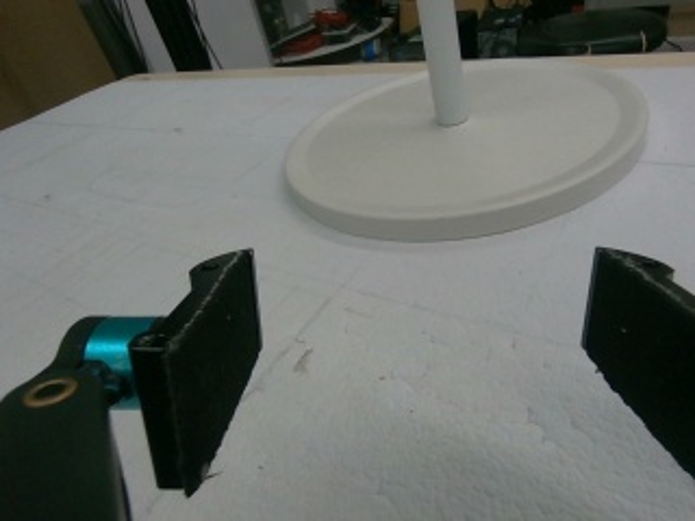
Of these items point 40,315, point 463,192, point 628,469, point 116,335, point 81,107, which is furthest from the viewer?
point 81,107

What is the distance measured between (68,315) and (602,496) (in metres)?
0.232

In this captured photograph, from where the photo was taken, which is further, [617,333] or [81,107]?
[81,107]

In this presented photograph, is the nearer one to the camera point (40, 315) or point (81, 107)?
point (40, 315)

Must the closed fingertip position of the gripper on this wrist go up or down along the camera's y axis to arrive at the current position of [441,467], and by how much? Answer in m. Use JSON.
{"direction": "down", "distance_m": 0.050}

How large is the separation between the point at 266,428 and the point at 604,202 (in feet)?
0.538

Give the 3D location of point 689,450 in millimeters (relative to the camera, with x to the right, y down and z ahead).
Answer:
(51, 28, 67)

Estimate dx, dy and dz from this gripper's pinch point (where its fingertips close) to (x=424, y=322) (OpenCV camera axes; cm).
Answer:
(1.3, 1.6, 5.8)

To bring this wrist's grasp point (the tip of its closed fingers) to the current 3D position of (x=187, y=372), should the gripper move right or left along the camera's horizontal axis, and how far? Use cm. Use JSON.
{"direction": "left", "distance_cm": 3.9}

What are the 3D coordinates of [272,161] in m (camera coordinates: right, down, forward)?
(-0.050, -0.066, 0.320)

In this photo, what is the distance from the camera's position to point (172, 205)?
30.5 cm

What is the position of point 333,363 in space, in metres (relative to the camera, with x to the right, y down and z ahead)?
(-0.005, 0.036, 0.166)

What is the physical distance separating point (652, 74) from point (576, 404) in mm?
254

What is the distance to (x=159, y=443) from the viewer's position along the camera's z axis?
6.9 centimetres

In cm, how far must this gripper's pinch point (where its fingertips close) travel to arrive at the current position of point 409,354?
5.5

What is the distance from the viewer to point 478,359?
5.93 inches

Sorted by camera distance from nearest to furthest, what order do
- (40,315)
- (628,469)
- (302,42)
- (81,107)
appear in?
(628,469)
(40,315)
(81,107)
(302,42)

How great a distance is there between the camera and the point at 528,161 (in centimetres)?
21.6

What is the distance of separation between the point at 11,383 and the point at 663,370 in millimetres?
232

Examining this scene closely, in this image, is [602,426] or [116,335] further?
[602,426]

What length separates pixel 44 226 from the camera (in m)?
0.330

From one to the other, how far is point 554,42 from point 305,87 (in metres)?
0.807

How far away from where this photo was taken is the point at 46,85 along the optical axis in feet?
5.763

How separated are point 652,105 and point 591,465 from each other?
8.84 inches

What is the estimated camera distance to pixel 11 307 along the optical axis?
254 millimetres

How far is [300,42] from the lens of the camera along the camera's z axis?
291.3cm

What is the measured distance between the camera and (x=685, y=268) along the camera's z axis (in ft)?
0.516
